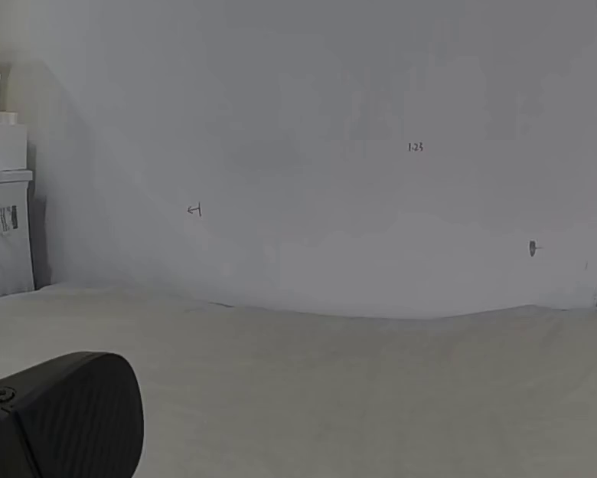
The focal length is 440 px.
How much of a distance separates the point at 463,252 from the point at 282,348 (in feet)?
1.835

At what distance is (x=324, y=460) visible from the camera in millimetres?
580

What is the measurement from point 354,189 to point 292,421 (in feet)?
2.244

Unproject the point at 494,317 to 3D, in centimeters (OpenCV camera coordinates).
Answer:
(50.5, 22.7, 107.2)

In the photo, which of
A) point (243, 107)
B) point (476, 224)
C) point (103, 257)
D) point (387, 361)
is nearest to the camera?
point (387, 361)

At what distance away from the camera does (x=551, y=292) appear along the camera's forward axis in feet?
3.636

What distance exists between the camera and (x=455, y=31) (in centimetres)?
104.0

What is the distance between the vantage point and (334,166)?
46.60 inches

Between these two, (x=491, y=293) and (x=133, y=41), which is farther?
(x=133, y=41)

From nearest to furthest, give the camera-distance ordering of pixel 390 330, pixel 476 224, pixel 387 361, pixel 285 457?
1. pixel 285 457
2. pixel 387 361
3. pixel 390 330
4. pixel 476 224

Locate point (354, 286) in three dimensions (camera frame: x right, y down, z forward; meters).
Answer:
(0.155, 0.135, 1.226)

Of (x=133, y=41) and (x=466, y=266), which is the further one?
(x=133, y=41)

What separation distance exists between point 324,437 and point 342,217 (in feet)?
2.236

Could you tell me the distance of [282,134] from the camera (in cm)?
120.2

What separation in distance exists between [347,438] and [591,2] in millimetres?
1281

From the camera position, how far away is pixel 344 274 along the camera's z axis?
48.31 inches

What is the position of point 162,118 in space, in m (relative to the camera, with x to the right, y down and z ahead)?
(-0.430, -0.353, 1.281)

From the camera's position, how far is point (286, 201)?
123.1cm

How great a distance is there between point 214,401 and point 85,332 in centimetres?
41.9

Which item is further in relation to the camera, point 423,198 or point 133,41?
point 133,41

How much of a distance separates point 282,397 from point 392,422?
0.198m

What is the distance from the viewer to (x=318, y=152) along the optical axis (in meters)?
1.187

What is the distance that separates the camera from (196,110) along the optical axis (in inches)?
49.22
